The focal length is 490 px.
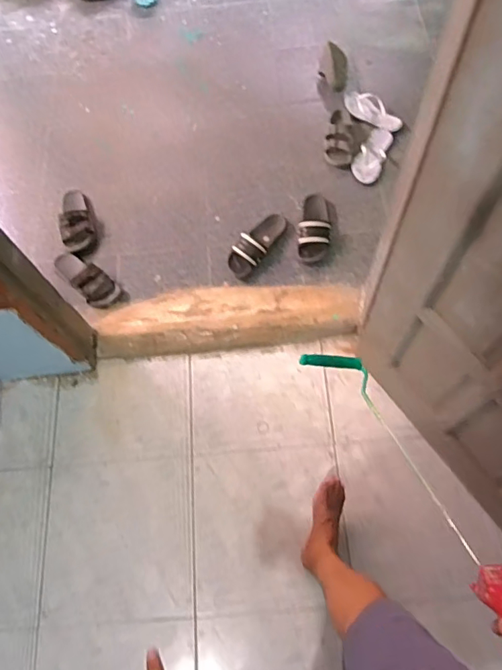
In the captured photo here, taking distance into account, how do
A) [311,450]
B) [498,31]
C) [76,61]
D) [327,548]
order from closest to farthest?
1. [498,31]
2. [327,548]
3. [311,450]
4. [76,61]

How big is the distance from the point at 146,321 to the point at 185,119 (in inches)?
33.43

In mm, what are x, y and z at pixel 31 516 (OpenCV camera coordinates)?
(-603, 500, 1358)

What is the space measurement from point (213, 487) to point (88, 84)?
158.4 cm

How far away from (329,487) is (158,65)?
167.9cm

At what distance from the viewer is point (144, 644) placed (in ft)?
4.003

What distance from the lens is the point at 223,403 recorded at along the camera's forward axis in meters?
1.439

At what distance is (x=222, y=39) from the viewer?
6.419 ft

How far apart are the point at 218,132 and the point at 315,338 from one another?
89.6 cm

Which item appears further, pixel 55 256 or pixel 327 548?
pixel 55 256

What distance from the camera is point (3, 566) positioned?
4.273 ft

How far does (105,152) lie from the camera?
5.924ft

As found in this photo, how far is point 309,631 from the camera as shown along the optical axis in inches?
47.03

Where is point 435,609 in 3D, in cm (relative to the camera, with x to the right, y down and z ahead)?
(44.0, 65.4, 117.7)

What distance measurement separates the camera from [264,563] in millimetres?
1266

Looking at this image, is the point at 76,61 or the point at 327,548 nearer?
the point at 327,548

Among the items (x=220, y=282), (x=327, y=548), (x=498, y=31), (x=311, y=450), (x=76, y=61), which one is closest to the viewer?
(x=498, y=31)

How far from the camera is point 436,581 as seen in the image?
1205 mm

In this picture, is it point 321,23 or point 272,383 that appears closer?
point 272,383

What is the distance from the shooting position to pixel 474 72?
0.563 meters

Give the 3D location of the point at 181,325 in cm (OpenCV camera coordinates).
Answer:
(-21.1, -3.0, 149.9)

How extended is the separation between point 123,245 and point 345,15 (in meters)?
1.322

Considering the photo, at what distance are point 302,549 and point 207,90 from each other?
1636 millimetres
